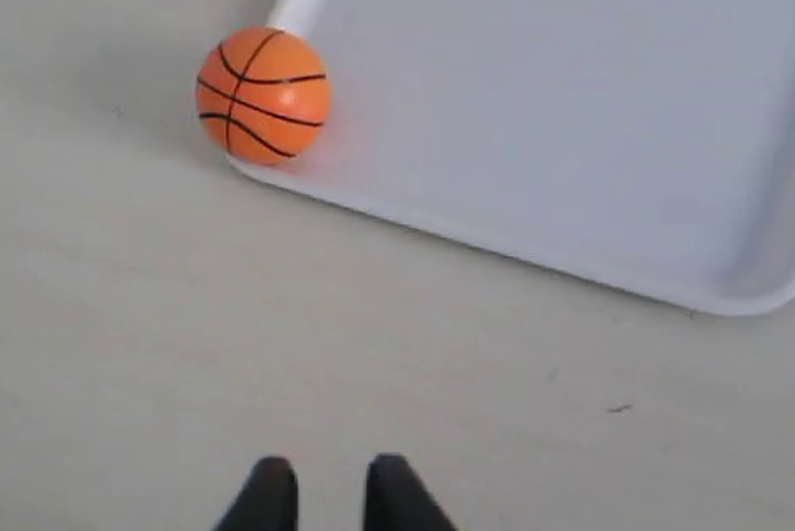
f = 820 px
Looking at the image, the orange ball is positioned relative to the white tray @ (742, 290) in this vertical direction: up.
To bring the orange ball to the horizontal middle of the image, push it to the right.
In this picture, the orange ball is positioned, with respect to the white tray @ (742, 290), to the left.
